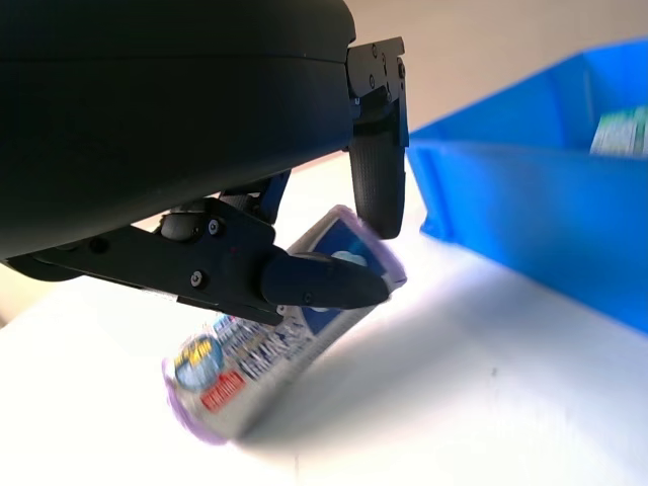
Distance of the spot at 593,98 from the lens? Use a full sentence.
The depth of the spot at 593,98 is 10.6 in.
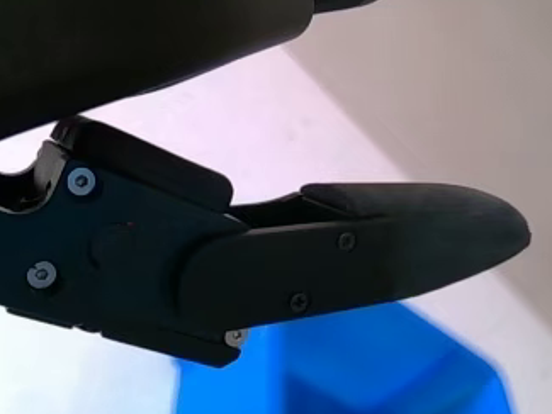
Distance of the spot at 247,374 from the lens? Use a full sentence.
The depth of the spot at 247,374 is 10.1 in.
